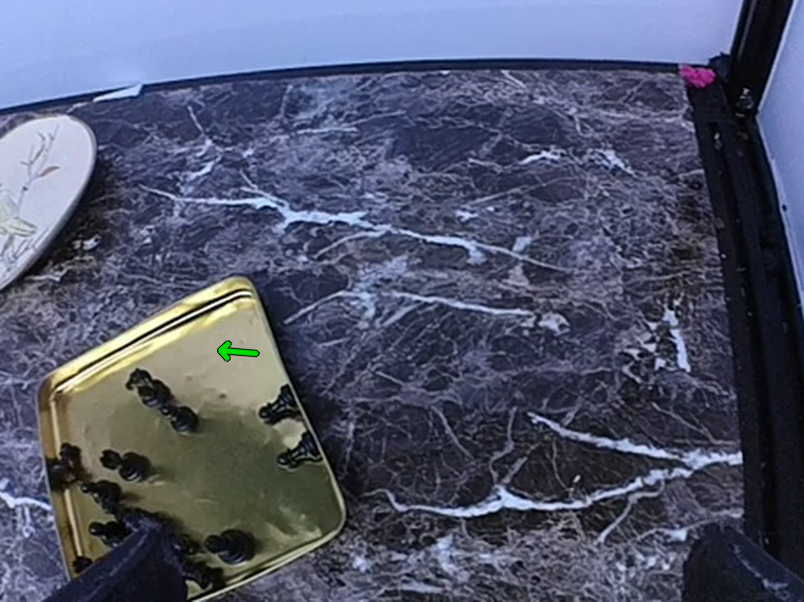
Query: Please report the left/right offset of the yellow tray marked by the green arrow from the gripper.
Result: left: 13.1 centimeters
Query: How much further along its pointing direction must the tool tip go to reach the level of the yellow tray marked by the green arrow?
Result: 23.2 centimeters
